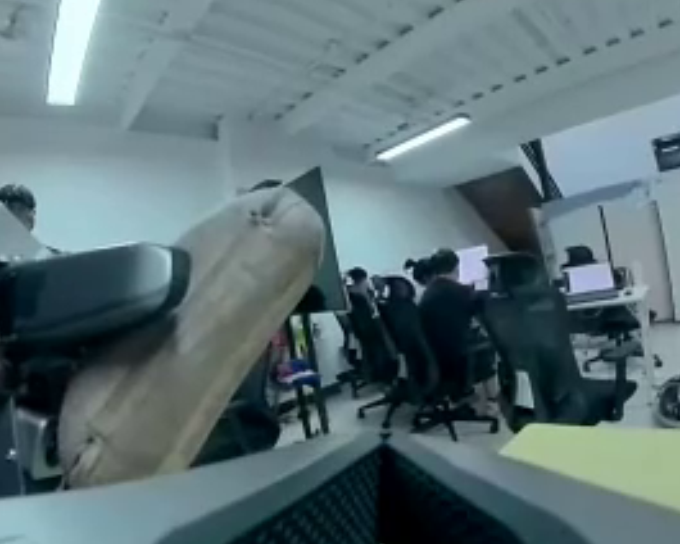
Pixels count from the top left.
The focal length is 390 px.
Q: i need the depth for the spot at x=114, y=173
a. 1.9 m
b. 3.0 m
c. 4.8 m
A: b
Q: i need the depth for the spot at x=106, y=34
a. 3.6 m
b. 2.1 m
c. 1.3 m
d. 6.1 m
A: b
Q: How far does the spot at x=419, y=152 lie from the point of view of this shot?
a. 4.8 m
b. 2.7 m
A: a
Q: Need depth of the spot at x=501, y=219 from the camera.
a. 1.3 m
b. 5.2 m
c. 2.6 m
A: b
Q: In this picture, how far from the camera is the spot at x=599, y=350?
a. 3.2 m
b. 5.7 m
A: a
